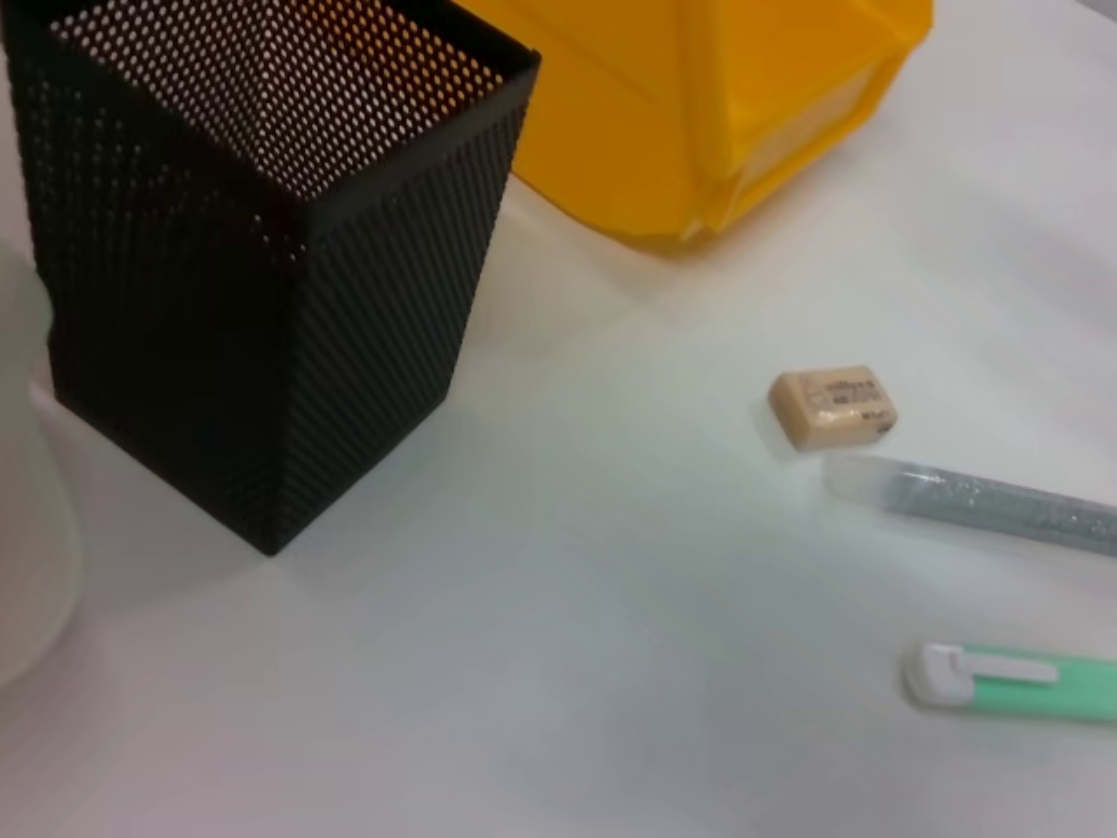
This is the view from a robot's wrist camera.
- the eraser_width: 1 inch
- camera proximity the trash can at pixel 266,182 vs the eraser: the trash can
